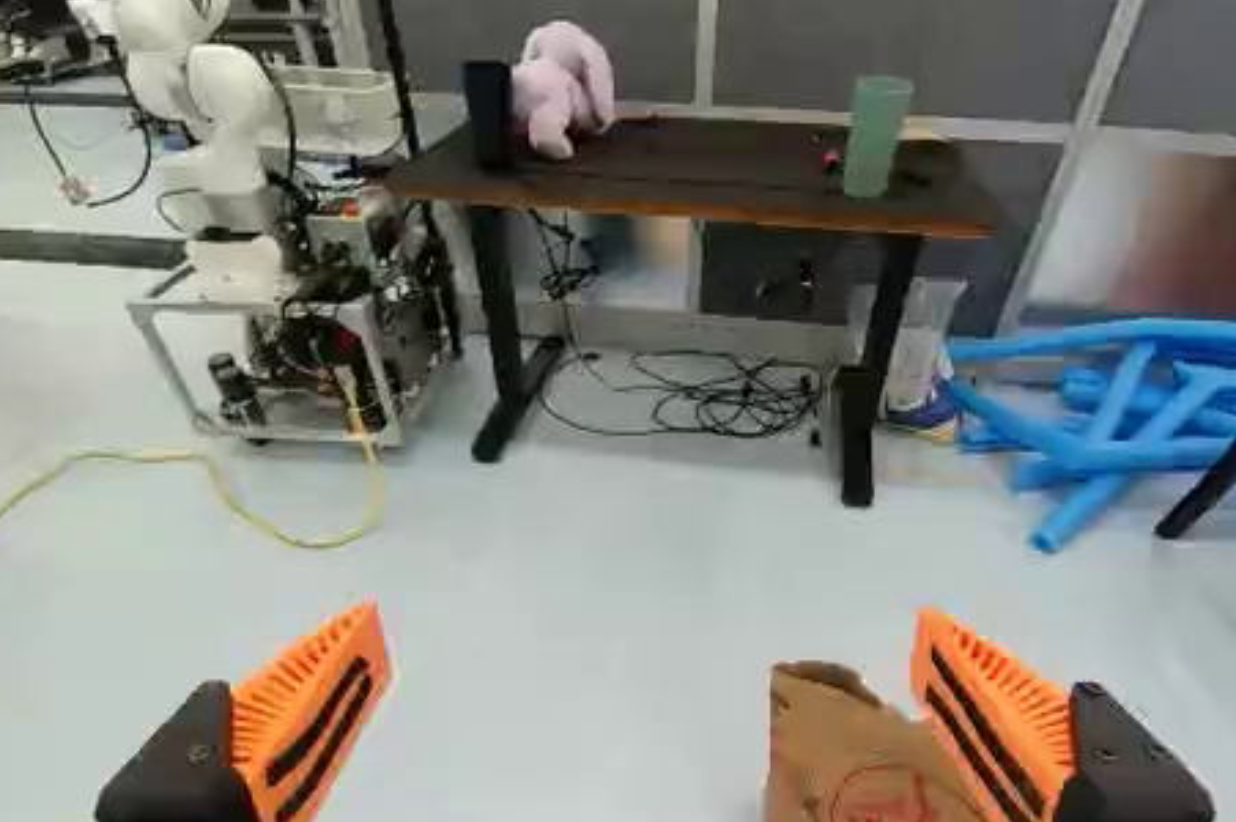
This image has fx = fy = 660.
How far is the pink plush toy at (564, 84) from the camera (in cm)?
131.0
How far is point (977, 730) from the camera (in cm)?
14.6
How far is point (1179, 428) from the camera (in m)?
1.438
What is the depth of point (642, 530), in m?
1.397
